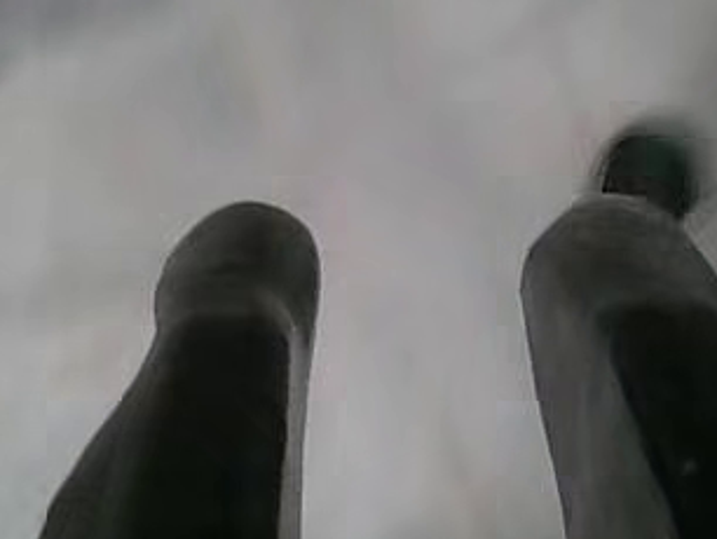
Query: Tell me how far into the scene point 64,287 sits, measured from the camera. Tell me briefly.
Result: I'd estimate 640 mm.
Query: camera to point 48,15 distance pls
Tell me briefly.
Result: The depth is 609 mm.
Query: Looking at this photo, what's the depth of point 364,512? Tell me briefly.
Result: That's 641 mm.
Query: Is point 219,59 less than 300 mm away from where the picture was taken? True or false?
Result: False
Query: For this image, determine the depth of point 41,186. Tell me briefly.
Result: Around 630 mm.
Query: If I'm looking through this camera, how far away is point 359,57? Tell me briefly.
Result: The camera is 594 mm from point 359,57.
